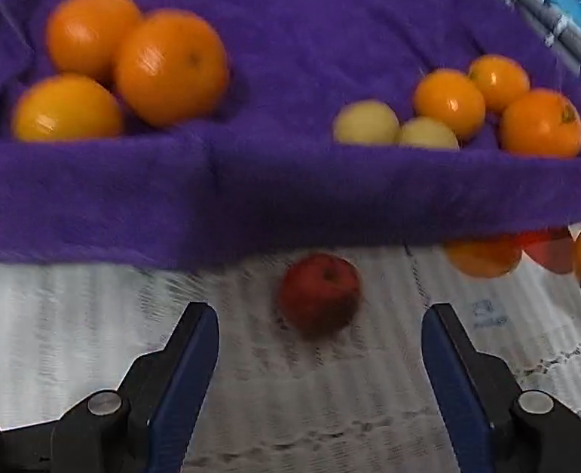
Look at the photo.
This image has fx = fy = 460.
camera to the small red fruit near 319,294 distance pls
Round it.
13 cm
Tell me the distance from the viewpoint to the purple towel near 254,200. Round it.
13 cm
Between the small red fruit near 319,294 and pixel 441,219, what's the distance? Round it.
6 cm
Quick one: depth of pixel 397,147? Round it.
14 cm
